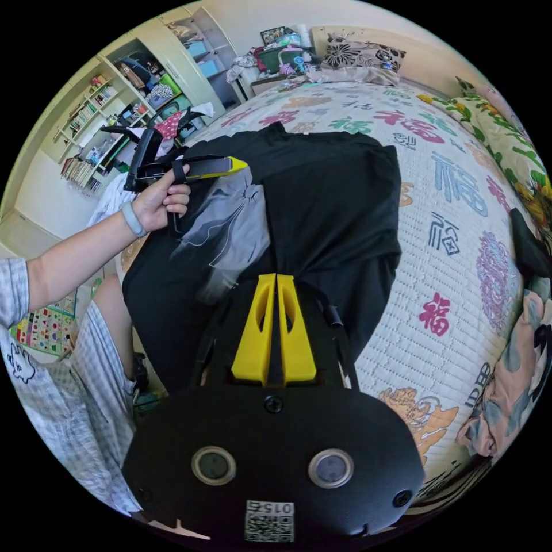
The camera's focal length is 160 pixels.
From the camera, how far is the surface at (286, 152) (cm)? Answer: Approx. 25.2 centimeters
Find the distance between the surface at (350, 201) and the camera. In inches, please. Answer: Approx. 7.1 inches
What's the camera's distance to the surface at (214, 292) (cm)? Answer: Approx. 21.2 centimeters
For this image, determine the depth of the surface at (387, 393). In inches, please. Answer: Approx. 4.5 inches
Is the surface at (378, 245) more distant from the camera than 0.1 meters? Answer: Yes
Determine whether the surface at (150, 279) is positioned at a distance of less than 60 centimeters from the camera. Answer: Yes
